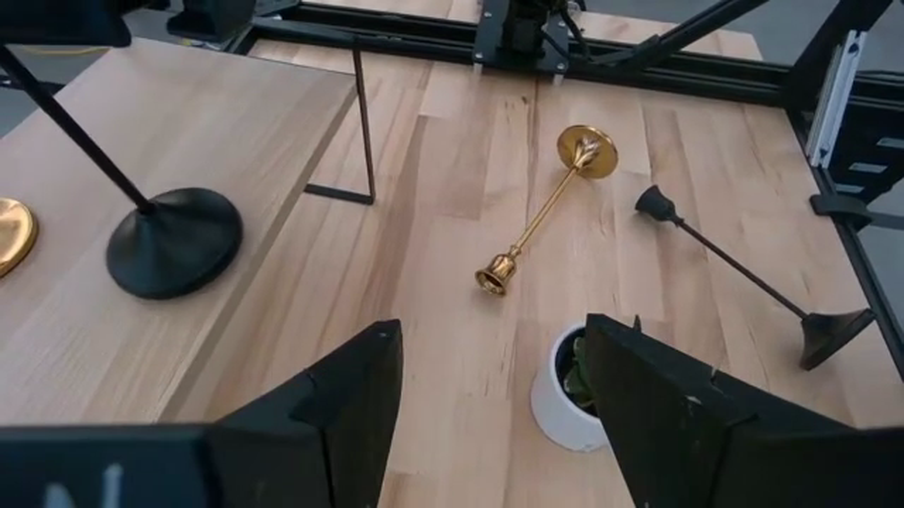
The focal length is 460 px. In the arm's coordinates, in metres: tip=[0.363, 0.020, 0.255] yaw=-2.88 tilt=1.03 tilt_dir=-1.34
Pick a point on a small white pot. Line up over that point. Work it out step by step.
Small white pot: at (569, 425)
Where the gripper would land: below the image
Error right in the image ≈ 0.077 m
Error up in the image ≈ 0.053 m
Image right, in the arm's axes = (cos(yaw), sin(yaw)) = (cos(-2.88), sin(-2.88)) = (-0.966, -0.259)
Image up, in the arm's axes = (-sin(yaw), cos(yaw)) = (0.259, -0.966)
Move = error right · image right + error up · image up = 0.077 · (-0.966, -0.259) + 0.053 · (0.259, -0.966) = (-0.061, -0.071) m
Goal = tip + move = (0.363, 0.020) + (-0.061, -0.071) = (0.302, -0.051) m
Length of the move = √((-0.061)² + (-0.071)²) = 0.094 m
Lined up already (within 0.02 m)? 0.094 ≥ 0.02, so no
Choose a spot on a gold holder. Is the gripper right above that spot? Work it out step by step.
Gold holder: at (588, 154)
Where the gripper would land: below the image
Error right in the image ≈ 0.136 m
Error up in the image ≈ 0.325 m
Image right, in the arm's axes = (cos(yaw), sin(yaw)) = (cos(-2.88), sin(-2.88)) = (-0.966, -0.259)
Image up, in the arm's axes = (-sin(yaw), cos(yaw)) = (0.259, -0.966)
Move = error right · image right + error up · image up = 0.136 · (-0.966, -0.259) + 0.325 · (0.259, -0.966) = (-0.047, -0.349) m
Goal = tip + move = (0.363, 0.020) + (-0.047, -0.349) = (0.316, -0.329) m
Length of the move = √((-0.047)² + (-0.349)²) = 0.352 m
Lined up (within 0.02 m)? 0.352 ≥ 0.02, so no
